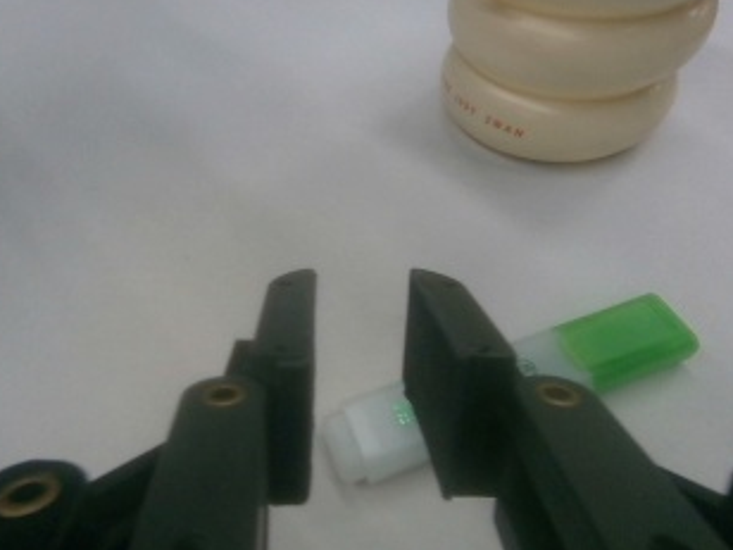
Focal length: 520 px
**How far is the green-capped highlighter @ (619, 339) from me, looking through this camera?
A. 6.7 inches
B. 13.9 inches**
A.

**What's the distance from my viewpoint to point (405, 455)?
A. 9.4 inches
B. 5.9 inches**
B.

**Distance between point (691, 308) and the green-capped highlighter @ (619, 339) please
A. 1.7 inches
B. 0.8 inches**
A.

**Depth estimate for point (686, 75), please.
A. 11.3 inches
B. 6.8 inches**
A.

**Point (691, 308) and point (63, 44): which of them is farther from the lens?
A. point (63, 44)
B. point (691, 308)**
A.

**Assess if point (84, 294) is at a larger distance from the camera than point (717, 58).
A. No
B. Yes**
A.

